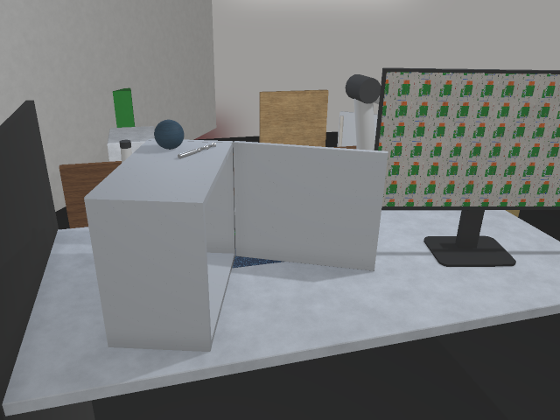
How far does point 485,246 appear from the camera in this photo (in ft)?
4.58

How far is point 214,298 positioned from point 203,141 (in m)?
0.39

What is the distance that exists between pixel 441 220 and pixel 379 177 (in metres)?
0.53

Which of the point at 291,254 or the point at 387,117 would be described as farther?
the point at 291,254

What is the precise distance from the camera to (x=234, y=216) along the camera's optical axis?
4.173ft

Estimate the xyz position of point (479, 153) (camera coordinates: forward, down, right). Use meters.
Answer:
(1.253, -0.150, 0.528)

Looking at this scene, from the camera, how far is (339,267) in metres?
1.28

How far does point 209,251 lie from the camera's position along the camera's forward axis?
1.32 m

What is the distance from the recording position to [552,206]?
4.356 feet

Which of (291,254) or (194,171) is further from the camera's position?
(291,254)

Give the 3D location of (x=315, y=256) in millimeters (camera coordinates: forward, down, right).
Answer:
(1283, 127, 96)

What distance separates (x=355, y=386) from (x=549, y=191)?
1263 millimetres

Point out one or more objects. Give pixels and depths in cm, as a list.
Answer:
- ball (169, 134): 108.3 cm
- monitor (470, 150): 124.8 cm

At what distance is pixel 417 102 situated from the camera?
1.19 meters

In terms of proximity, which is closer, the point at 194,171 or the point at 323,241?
the point at 194,171

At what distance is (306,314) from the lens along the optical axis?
109.2cm

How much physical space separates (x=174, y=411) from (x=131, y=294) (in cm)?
128.7

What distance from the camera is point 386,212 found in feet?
5.35
